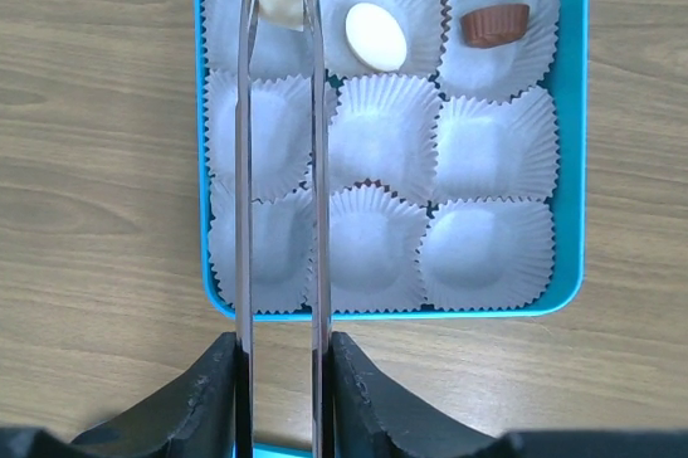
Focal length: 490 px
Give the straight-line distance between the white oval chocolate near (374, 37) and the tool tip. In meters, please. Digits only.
0.190
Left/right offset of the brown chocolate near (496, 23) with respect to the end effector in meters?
0.111 to the right
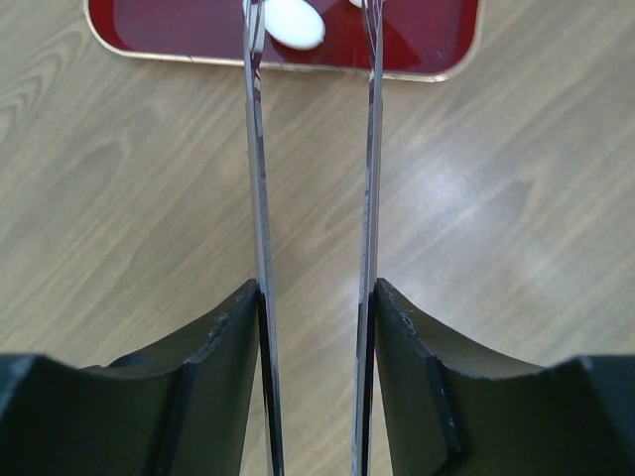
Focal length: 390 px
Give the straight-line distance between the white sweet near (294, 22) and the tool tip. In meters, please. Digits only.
0.170
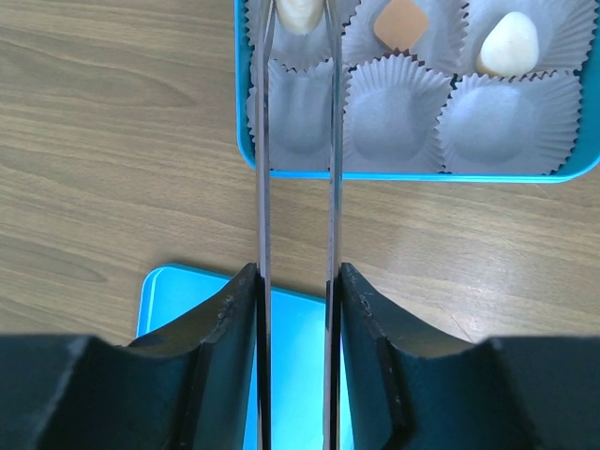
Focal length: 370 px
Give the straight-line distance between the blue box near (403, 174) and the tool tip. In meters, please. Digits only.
0.079
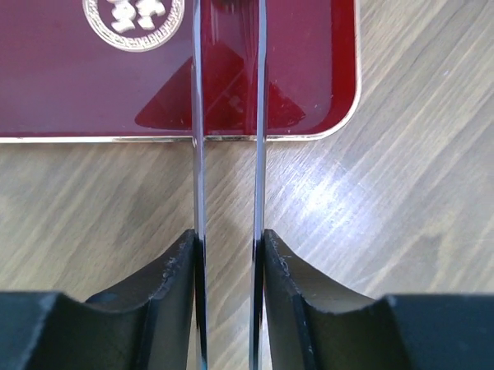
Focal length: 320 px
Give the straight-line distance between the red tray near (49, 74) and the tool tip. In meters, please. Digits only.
0.135
